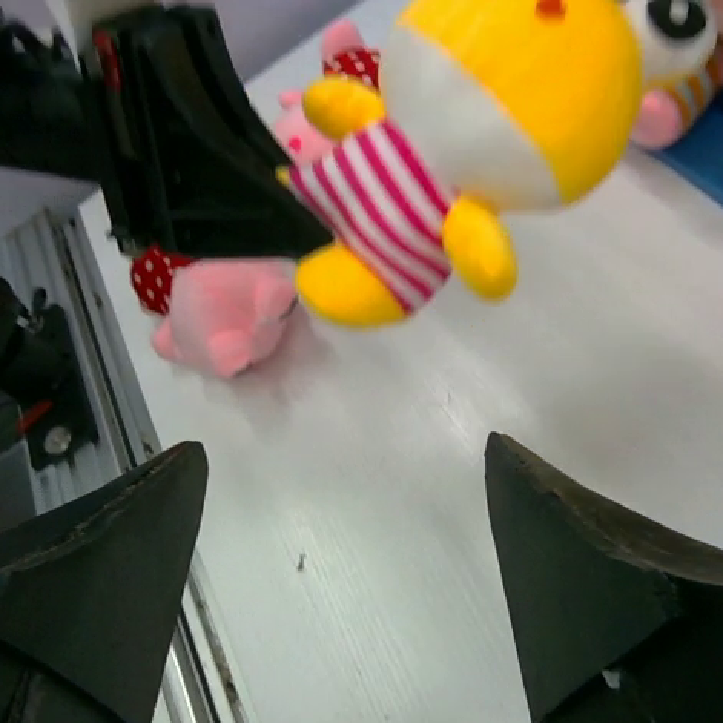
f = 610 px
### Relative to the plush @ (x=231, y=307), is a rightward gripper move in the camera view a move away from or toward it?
Away from.

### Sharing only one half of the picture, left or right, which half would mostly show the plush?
Left.

